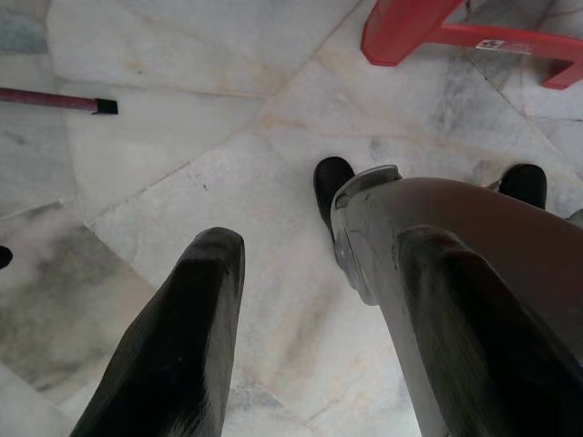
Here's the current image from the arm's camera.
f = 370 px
1. From the camera, how far is the floor at [183, 119]?
[A] 0.988 metres
[B] 0.607 metres
[B] 0.607 metres
2. In this picture, how far from the camera is the spot at [233, 49]?
[A] 0.590 metres
[B] 1.195 metres
[A] 0.590 metres
3. Camera distance of the spot at [372, 68]?
[A] 0.592 metres
[B] 0.125 metres
[C] 0.210 metres
[D] 0.353 metres
[A] 0.592 metres
4. Distance between the spot at [233, 49] and the floor at [183, 119] please
[A] 0.063 metres
[B] 0.139 metres
[C] 0.305 metres
[B] 0.139 metres
5. Work out how far the spot at [68, 147] is from the camera's viewpoint.
[A] 2.868 metres
[B] 0.615 metres
[C] 0.285 metres
[D] 1.329 metres
[B] 0.615 metres
6. How far apart are the spot at [210, 112] and the spot at [68, 147] in real space, point to point?
[A] 0.247 metres
[B] 0.408 metres
[A] 0.247 metres
